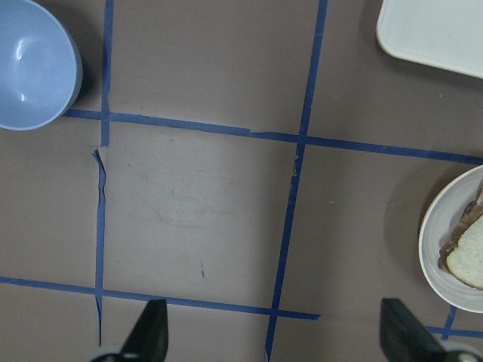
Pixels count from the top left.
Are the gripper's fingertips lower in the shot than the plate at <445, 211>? Yes.
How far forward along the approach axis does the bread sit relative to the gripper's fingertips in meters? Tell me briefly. 0.264 m in the pointing direction.
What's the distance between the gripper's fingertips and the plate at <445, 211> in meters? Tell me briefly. 0.370 m.
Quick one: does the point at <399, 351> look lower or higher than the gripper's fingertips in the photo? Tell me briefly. In the photo, the point at <399, 351> appears lower than the gripper's fingertips.
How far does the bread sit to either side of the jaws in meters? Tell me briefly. About 0.253 m right.
